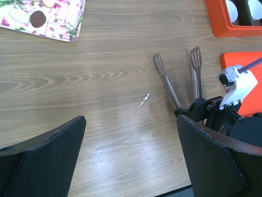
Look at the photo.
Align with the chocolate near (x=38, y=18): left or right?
Left.
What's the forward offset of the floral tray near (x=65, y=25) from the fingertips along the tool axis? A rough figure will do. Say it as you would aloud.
Twenty-eight centimetres.
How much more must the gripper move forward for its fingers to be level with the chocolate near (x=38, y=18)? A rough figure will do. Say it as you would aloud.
Twenty-seven centimetres.
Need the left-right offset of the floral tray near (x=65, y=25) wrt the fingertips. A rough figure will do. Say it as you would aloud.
Fifteen centimetres left.
